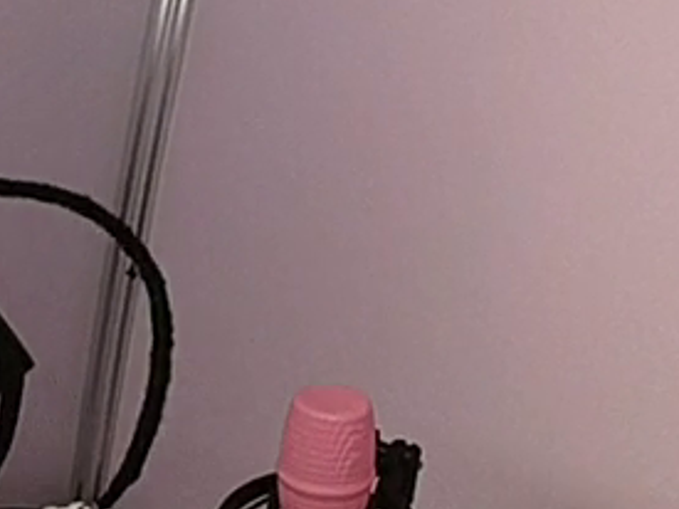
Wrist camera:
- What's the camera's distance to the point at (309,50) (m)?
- 0.792m
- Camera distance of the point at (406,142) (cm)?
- 74.9cm
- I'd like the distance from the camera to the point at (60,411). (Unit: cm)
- 88.6cm
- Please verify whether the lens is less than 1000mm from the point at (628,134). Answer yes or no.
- yes
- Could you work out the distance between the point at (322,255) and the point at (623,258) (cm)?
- 28.1cm
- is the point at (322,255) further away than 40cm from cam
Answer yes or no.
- yes
